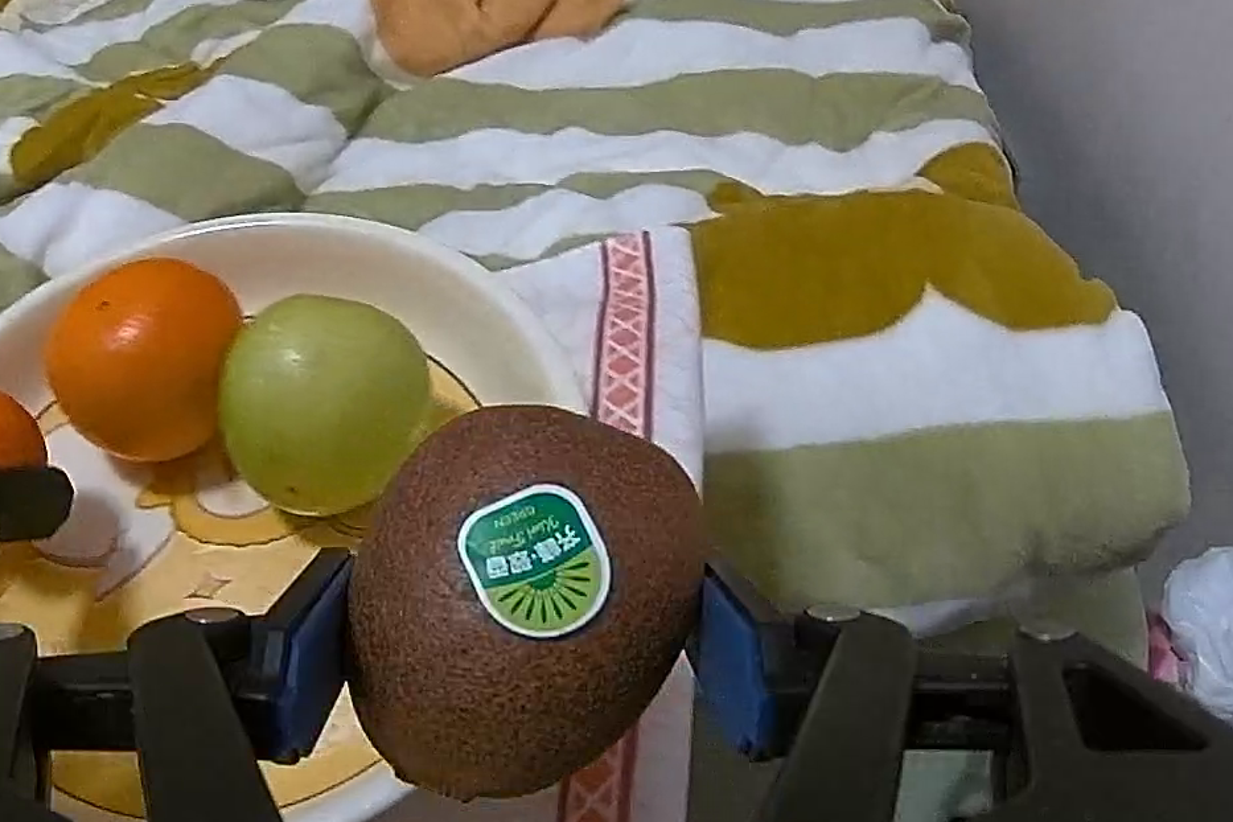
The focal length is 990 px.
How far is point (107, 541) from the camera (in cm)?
25.6
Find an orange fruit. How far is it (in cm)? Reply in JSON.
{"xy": [138, 348], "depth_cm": 24.9}
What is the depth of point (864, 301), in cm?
42.6
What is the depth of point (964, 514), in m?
0.38
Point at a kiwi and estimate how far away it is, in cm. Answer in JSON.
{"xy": [534, 557], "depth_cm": 11.8}
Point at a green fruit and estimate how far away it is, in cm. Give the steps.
Location: (320, 377)
Edges: (325, 296), (325, 516)
Apparent span = 516 - 296 = 220 px
Real span ≈ 5.4 cm
Distance from the camera = focal length × real span / apparent span = 990 × 5.4 / 220 = 24.3 cm
